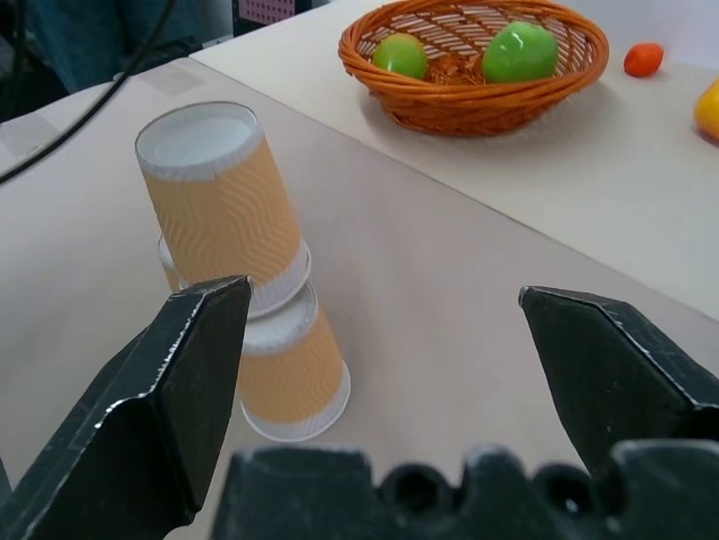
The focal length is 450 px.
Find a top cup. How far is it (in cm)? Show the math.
Pixel: (226, 203)
Endpoints: (162, 230), (283, 185)
Size in the image = √((283 - 162)² + (230 - 185)²) = 129 px
True size ≈ 5.3 cm
Depth = focal length · true size / size in the image = 450 · 5.3 / 129 = 18.5 cm
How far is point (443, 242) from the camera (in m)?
0.365
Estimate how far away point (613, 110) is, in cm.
49.2
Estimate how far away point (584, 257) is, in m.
0.343
